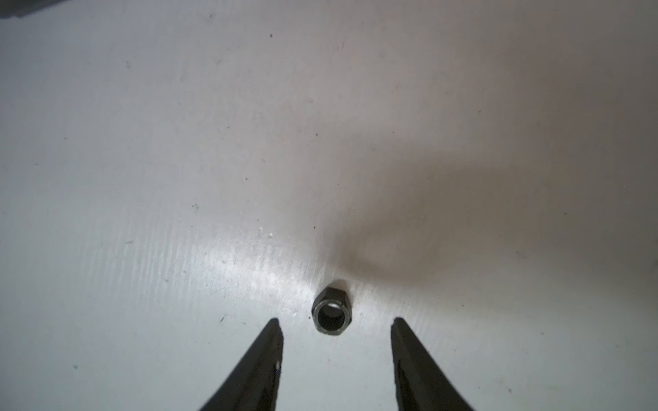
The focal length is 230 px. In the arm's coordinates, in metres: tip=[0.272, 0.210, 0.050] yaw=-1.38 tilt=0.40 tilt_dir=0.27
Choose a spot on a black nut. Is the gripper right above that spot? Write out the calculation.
Black nut: at (332, 307)
Where the gripper would land: (338, 293)
Offset right in the picture ≈ -0.003 m
Offset up in the picture ≈ -0.009 m
Picture right, in the arm's axes = (cos(yaw), sin(yaw)) = (cos(-1.38), sin(-1.38)) = (0.190, -0.982)
Picture up, in the arm's axes = (-sin(yaw), cos(yaw)) = (0.982, 0.190)
Move = offset right × picture right + offset up × picture up = -0.003 × (0.190, -0.982) + (-0.009) × (0.982, 0.190) = (-0.009, 0.001) m
New position = tip + move = (0.272, 0.210) + (-0.009, 0.001) = (0.263, 0.211) m
Length of the move = √((-0.009)² + 0.001²) = 0.009 m
Lined up (within 0.02 m)? 0.009 < 0.02, so yes
